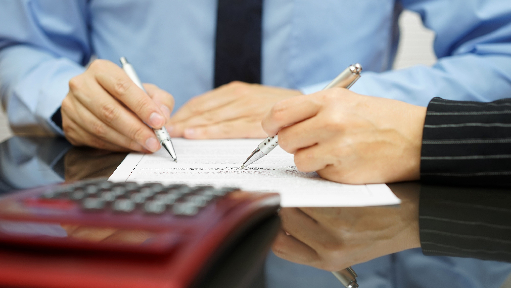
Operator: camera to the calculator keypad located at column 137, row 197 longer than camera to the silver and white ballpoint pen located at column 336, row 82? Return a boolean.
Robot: False
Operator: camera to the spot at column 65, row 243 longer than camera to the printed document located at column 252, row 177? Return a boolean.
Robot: False
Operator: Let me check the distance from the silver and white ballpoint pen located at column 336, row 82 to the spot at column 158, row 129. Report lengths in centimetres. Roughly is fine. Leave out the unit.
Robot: 18
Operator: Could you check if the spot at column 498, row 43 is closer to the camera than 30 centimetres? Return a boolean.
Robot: False
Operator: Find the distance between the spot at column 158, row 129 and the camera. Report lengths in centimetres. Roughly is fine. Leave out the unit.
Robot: 49
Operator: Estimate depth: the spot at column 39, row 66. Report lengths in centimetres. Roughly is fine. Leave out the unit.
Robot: 66
